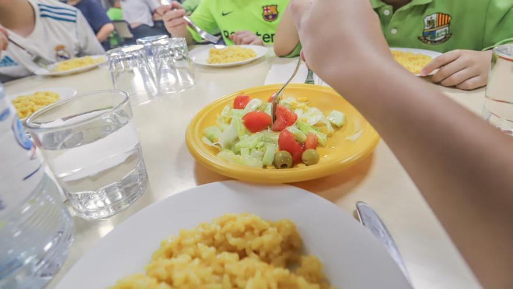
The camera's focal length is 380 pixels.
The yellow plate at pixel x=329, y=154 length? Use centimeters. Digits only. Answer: 23
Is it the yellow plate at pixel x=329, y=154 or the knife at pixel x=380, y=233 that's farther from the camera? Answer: yellow plate
